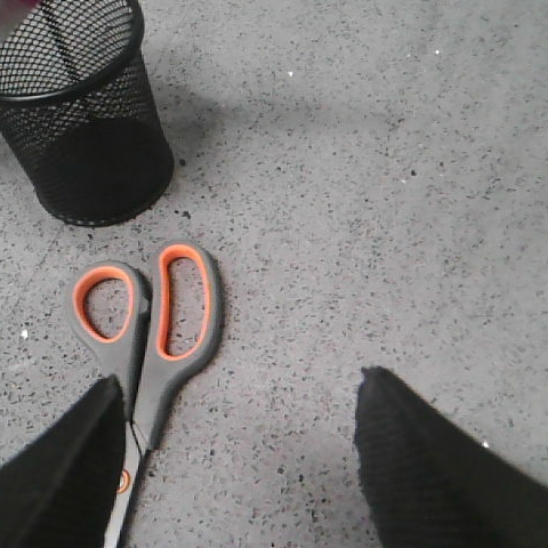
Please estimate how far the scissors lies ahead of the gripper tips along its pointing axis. around 12.4 cm
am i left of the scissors no
